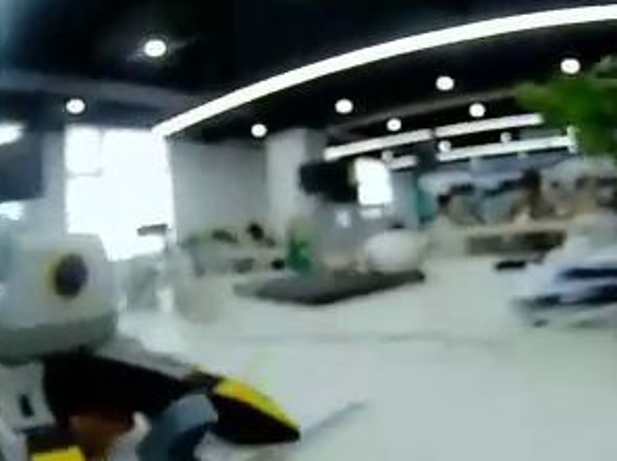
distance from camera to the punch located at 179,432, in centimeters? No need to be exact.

14 cm.

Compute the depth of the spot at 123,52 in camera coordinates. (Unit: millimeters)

3708 mm.

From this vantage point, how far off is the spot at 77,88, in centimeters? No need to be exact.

382 cm.

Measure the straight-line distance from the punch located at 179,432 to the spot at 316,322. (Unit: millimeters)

409 mm.

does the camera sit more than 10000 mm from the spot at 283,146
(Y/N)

N.

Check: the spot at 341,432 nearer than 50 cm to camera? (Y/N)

Y.

